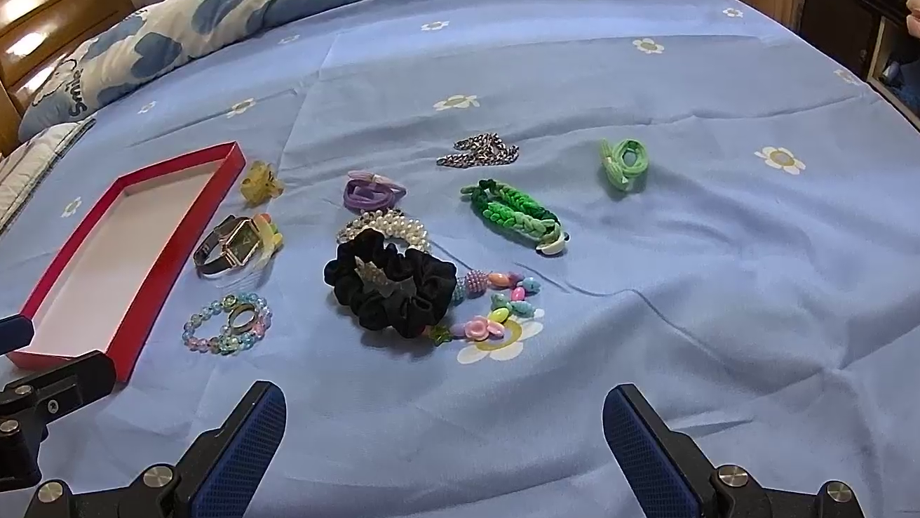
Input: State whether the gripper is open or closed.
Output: Open
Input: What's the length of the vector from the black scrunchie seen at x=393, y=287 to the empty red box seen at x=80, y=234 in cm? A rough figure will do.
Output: That's roughly 42 cm.
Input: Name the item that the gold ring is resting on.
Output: A beaded bracelet
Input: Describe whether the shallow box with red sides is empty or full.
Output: The box is empty.
